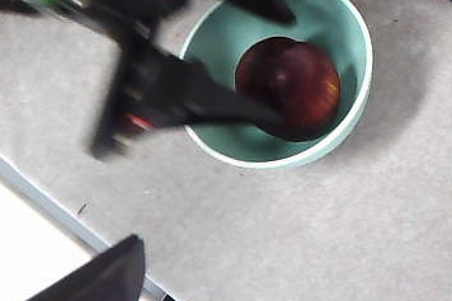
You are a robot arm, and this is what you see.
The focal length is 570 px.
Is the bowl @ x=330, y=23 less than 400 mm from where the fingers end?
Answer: Yes.
